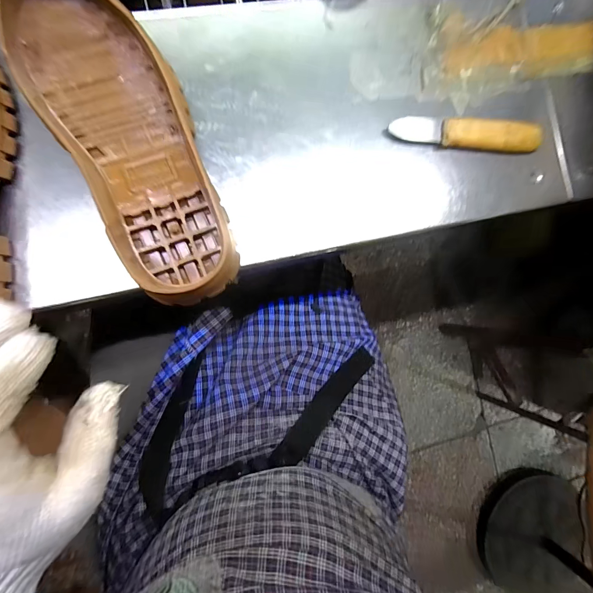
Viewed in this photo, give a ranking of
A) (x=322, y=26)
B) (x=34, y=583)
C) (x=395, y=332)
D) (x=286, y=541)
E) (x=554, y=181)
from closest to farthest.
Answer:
(x=34, y=583) < (x=286, y=541) < (x=322, y=26) < (x=554, y=181) < (x=395, y=332)

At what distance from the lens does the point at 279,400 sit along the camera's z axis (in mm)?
418

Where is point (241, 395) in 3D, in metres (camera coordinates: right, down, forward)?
(-0.064, 0.116, 0.391)

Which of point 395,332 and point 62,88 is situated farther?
point 395,332

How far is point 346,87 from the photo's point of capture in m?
0.322

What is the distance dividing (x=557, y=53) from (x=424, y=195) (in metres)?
0.223

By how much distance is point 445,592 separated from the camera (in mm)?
1054

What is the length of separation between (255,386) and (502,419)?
3.540 feet

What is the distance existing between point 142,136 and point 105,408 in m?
0.218

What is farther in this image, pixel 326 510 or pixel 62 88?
pixel 326 510

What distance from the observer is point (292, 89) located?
12.27 inches

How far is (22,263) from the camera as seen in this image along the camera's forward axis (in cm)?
27.9

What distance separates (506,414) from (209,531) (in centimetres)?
115.5

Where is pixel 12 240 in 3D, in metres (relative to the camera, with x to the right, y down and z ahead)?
(-0.233, -0.046, 0.273)

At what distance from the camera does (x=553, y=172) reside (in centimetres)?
35.2

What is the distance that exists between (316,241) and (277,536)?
0.258 metres

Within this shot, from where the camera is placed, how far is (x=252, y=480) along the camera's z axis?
1.133 feet

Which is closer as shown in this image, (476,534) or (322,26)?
(322,26)

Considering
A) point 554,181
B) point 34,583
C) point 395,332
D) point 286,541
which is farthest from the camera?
point 395,332

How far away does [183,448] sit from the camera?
371mm

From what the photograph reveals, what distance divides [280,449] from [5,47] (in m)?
0.448

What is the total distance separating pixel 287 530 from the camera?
11.15 inches

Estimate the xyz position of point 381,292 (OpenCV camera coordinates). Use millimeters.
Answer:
(279, -12, 1092)
